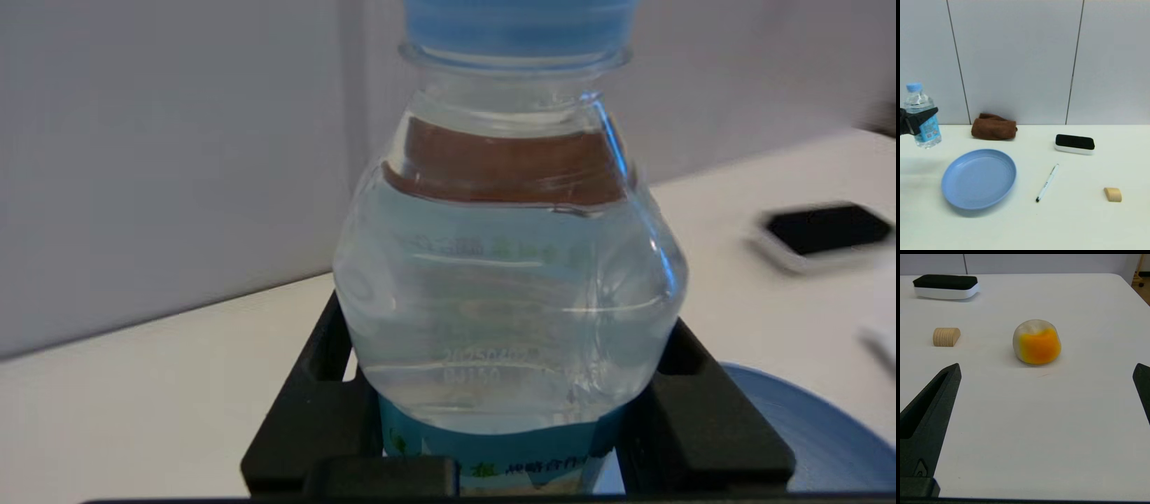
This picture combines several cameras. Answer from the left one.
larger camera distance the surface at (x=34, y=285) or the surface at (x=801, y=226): the surface at (x=801, y=226)
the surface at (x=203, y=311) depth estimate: 327 mm
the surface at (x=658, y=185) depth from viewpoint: 526 mm
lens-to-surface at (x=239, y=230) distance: 308 mm
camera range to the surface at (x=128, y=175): 254 mm
